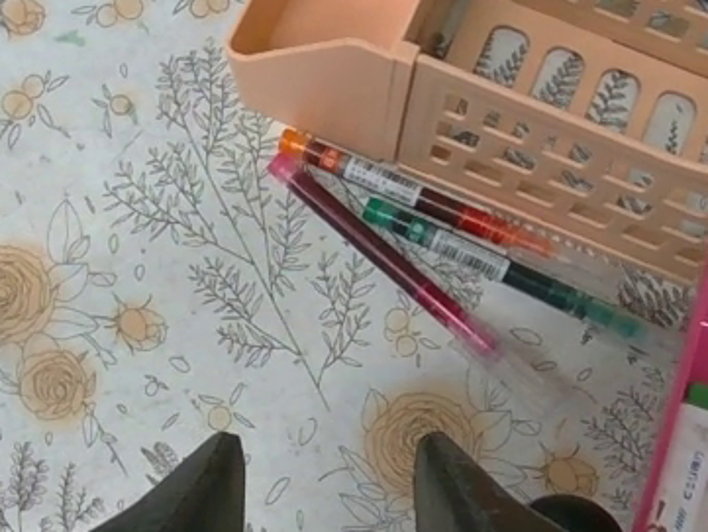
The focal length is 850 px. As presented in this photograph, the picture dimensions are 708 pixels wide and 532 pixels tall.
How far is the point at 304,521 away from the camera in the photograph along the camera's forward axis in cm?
30.7

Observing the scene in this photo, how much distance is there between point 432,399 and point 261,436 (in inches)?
2.59

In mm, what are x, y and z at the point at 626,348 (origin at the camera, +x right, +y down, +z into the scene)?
(103, 32, 323)

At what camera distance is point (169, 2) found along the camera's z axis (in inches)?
14.00

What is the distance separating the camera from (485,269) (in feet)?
1.063

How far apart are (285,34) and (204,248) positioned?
92 millimetres

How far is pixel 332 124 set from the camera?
320 mm

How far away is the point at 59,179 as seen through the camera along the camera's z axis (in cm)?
33.7

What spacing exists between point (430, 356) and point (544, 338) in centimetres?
4.4

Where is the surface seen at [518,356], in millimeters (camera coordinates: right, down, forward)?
(62, 35, 322)

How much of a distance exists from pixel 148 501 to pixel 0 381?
237 millimetres

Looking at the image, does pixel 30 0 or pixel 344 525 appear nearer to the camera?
pixel 344 525

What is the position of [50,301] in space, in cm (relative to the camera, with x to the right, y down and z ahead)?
(-11.8, 1.4, 32.5)

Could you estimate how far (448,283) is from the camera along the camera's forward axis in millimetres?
330

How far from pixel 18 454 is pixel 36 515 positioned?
2.4 centimetres

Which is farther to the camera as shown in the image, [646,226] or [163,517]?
[646,226]

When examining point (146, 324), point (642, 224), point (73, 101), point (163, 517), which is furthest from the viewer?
point (73, 101)

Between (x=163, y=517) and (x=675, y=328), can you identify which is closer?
(x=163, y=517)

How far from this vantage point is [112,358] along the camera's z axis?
1.052 ft

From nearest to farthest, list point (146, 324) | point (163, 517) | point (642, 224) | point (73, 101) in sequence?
point (163, 517) < point (642, 224) < point (146, 324) < point (73, 101)

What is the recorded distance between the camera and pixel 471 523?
97 millimetres

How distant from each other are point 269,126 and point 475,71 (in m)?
0.085

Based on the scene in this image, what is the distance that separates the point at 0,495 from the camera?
30.7 cm
